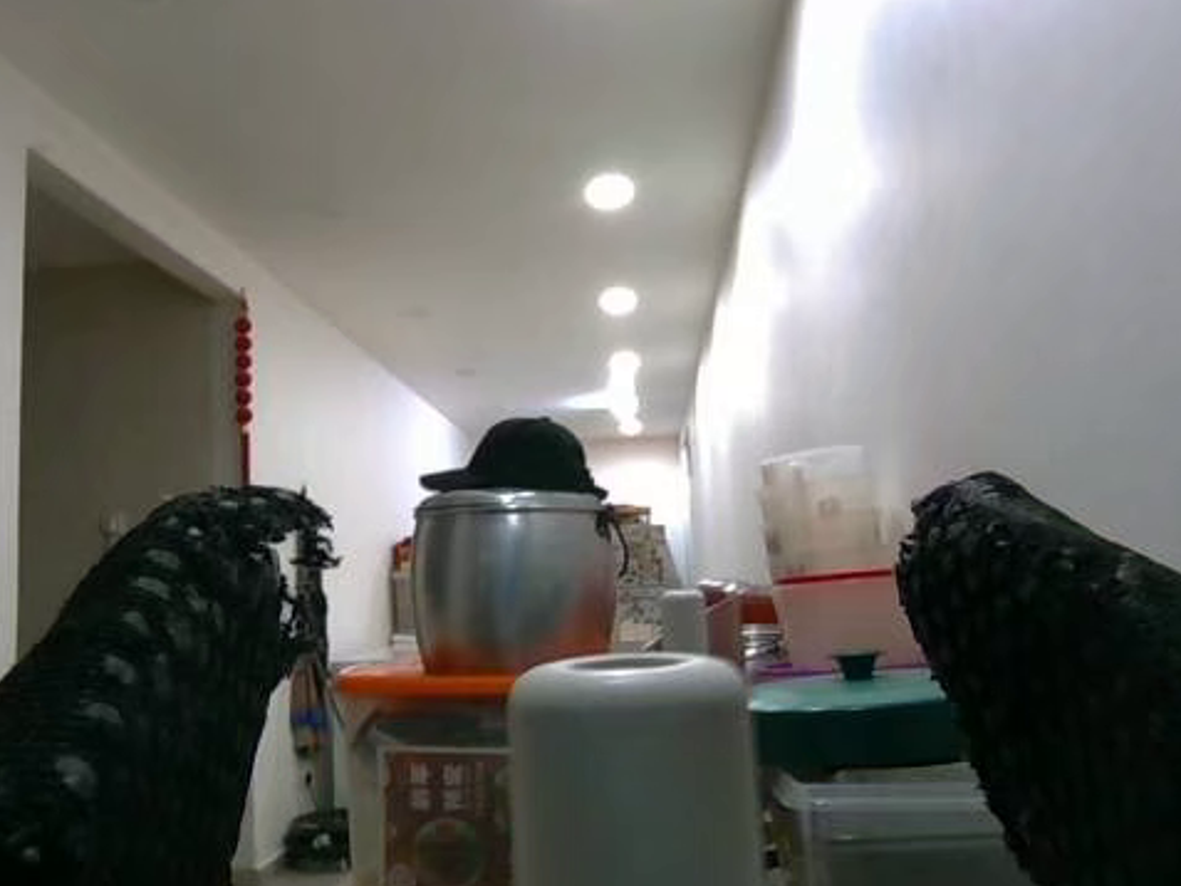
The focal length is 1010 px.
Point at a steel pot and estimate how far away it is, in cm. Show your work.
Location: (511, 565)
Endpoints: (414, 581), (612, 581)
Span in pixels = 612 - 414 = 198 px
True span ≈ 26.8 cm
Depth = focal length · true span / span in pixels = 1010 · 26.8 / 198 = 136.7 cm
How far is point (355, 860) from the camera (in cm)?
125.5
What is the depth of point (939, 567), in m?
0.090
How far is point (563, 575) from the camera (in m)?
1.310
